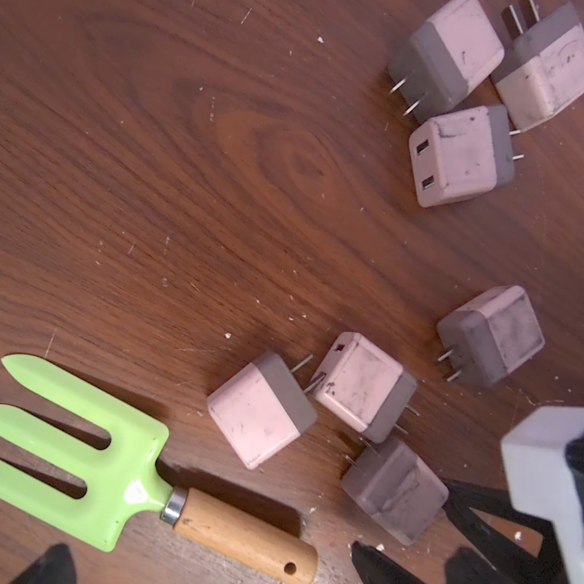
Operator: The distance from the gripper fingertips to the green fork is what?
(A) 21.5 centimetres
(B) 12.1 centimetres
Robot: B
